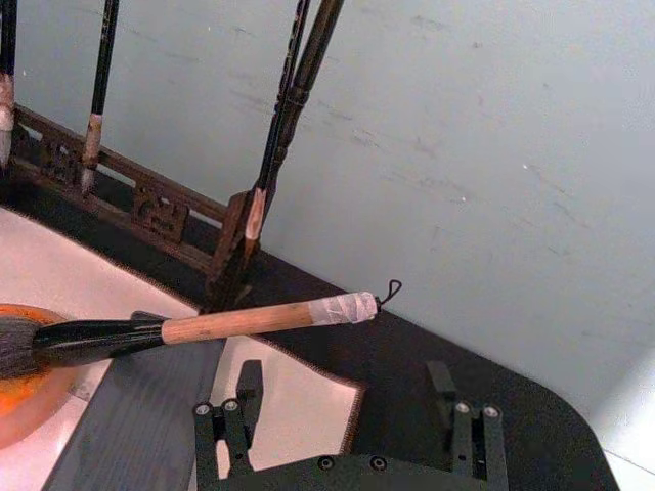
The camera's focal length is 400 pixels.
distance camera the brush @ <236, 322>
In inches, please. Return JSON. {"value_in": 8.3}
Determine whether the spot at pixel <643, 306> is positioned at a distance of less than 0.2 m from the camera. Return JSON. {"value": false}
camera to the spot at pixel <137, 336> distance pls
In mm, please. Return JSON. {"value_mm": 218}
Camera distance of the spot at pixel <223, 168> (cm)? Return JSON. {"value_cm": 47.9}
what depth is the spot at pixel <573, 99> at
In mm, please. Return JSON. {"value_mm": 359}
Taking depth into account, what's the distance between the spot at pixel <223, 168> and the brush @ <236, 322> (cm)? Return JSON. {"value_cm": 30.7}
